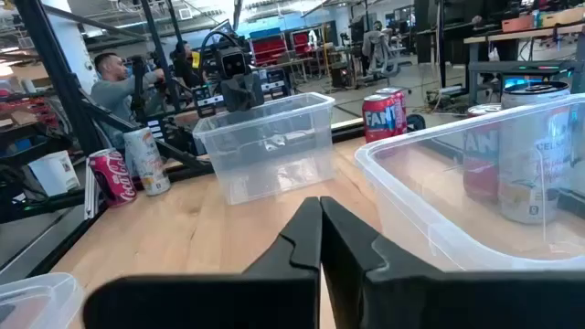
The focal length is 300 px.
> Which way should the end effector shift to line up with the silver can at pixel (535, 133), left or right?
right
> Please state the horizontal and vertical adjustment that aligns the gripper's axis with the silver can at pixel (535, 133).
0.241 metres to the right, 0.020 metres down
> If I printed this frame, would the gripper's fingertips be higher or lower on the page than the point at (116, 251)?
higher
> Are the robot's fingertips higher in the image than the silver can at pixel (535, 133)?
no
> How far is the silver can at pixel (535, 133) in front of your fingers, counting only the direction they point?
0.200 metres
